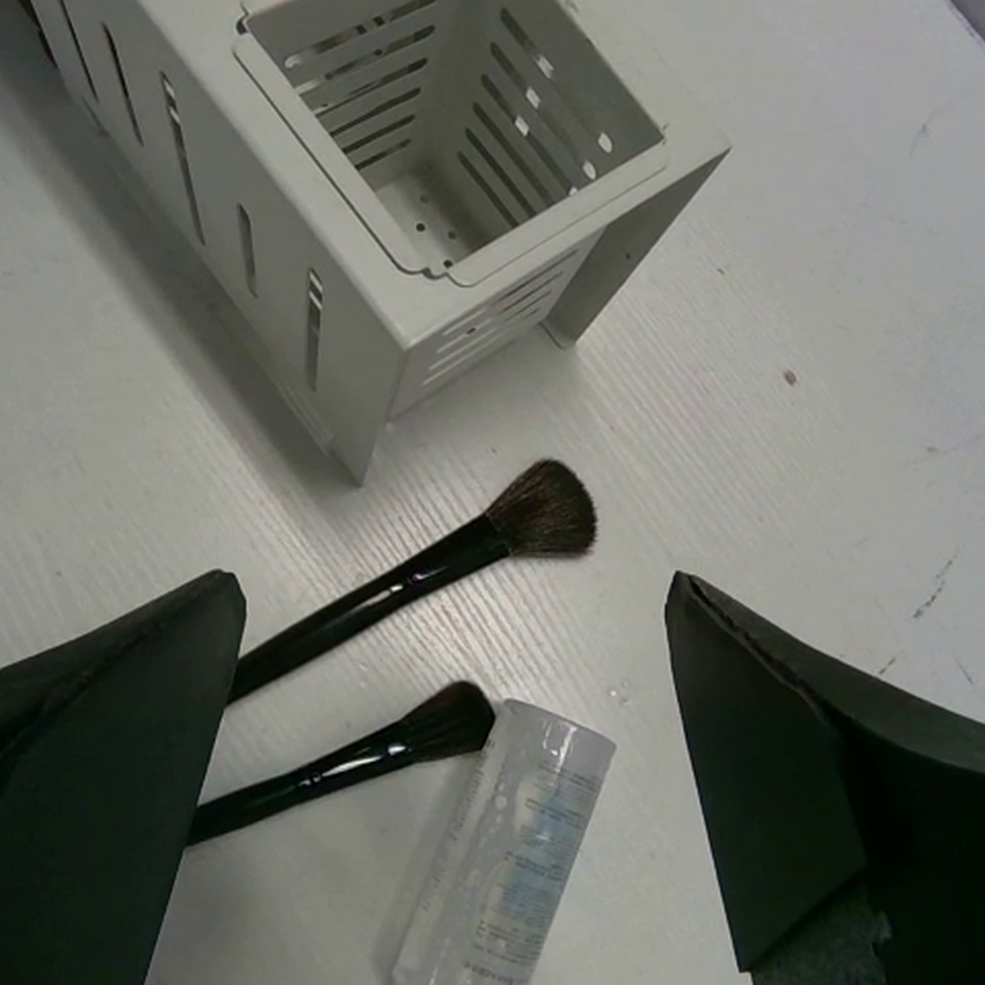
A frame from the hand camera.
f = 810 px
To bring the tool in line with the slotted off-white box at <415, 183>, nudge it left.
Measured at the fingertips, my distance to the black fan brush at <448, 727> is 141 millimeters.
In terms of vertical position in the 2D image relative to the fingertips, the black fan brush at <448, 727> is further down.
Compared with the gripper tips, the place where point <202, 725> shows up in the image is lower.
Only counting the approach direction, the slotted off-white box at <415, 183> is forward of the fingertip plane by 202 millimeters.
